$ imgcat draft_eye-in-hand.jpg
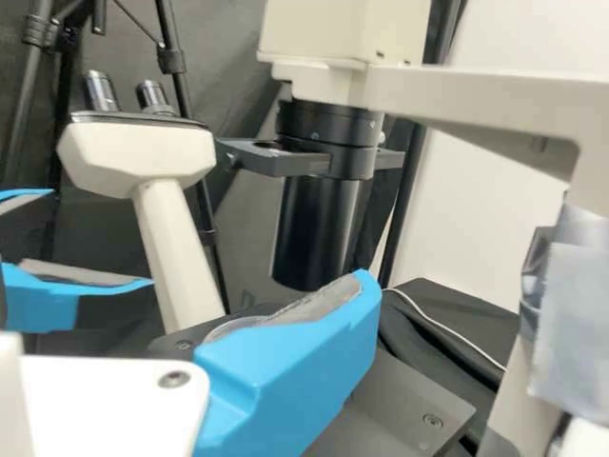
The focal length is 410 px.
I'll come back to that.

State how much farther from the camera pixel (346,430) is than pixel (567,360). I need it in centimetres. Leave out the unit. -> 12.5
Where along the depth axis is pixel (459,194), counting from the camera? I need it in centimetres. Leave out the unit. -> 94.4
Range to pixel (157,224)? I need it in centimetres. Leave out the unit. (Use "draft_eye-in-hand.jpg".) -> 36.7
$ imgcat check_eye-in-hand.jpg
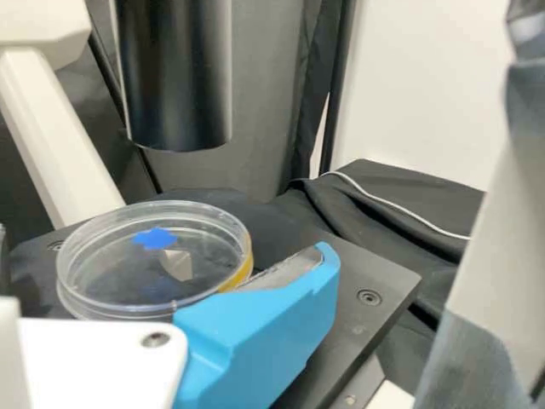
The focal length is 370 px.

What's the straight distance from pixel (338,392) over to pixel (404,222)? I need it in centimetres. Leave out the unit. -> 49.8
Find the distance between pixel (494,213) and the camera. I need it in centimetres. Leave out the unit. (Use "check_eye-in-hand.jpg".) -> 7.5
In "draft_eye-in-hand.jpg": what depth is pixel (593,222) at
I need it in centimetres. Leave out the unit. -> 13.1
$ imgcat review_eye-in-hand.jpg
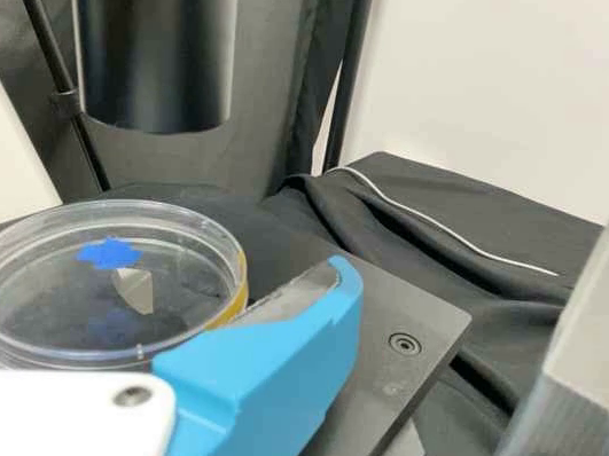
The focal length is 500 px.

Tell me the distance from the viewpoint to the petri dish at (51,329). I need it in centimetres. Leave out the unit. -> 15.3
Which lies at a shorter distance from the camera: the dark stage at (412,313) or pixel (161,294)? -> pixel (161,294)
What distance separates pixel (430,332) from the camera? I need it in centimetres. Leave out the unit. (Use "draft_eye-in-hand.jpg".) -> 72.4
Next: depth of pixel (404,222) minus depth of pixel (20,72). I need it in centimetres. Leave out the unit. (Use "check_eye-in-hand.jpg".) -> 34.3
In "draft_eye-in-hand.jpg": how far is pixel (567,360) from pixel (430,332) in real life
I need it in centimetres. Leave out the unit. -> 62.7
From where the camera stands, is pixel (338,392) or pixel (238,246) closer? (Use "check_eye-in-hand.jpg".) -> pixel (338,392)
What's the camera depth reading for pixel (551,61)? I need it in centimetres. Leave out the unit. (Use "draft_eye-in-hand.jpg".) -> 78.1
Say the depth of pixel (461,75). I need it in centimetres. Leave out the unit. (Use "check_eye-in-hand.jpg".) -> 75.3
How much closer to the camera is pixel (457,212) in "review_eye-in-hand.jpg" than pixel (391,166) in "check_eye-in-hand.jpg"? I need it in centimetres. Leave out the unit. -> 13.6
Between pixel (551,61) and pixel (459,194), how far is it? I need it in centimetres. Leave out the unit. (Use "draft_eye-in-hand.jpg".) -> 30.6
